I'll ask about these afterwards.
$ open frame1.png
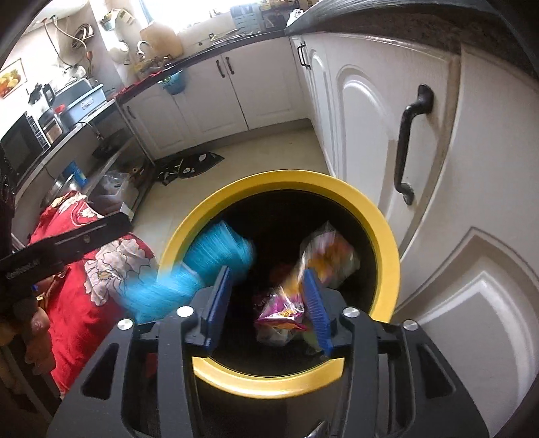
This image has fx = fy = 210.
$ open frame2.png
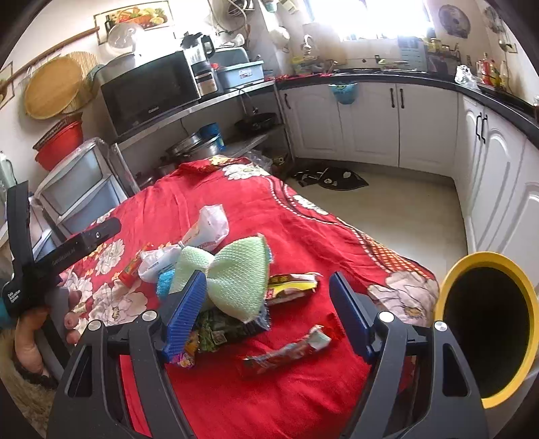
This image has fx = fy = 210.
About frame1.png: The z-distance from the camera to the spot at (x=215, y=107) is 47 inches.
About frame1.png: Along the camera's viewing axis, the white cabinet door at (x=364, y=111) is 10 inches out.
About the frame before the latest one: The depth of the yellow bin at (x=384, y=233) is 7 inches.
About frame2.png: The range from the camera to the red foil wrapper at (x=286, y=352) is 6 inches.
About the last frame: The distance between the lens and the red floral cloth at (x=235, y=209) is 15 inches.
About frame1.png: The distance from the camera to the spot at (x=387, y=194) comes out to 10 inches.
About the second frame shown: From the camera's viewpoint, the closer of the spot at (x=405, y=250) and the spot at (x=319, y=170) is the spot at (x=405, y=250).
